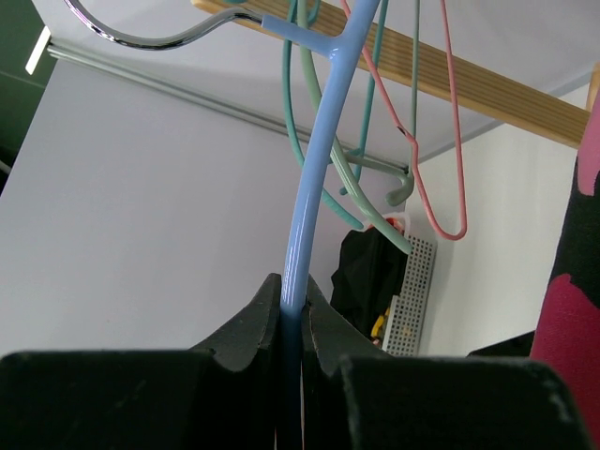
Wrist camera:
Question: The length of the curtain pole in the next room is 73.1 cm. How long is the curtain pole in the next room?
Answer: The curtain pole in the next room is 73.1 cm long.

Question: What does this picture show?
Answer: A dark gripper is at a light blue hanger, with other coloured hangers on a wooden rail behind it.

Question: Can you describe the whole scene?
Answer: The view is tilted, with a dark two-fingered gripper at the bottom and a light blue hanger with a shiny metal hook running up from it. Behind it, green, teal and pink hangers are on a wooden rail, and a pink and black patterned fabric is at the right edge. Further back are pale surfaces, a perforated light-coloured container and something black beside it.

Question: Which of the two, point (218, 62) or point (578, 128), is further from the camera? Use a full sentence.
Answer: As for point (218, 62) and point (578, 128), the farther away is point (218, 62).

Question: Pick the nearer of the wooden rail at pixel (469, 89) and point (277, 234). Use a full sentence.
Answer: Of point (277, 234) and the wooden rail at pixel (469, 89), the one nearer the lens is the wooden rail at pixel (469, 89).

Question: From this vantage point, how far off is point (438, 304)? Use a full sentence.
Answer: The z-distance from the camera to point (438, 304) is 30.0 inches.

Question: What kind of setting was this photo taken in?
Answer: It is an indoor space with plain pale walls or panels and a wooden rail for hangers.

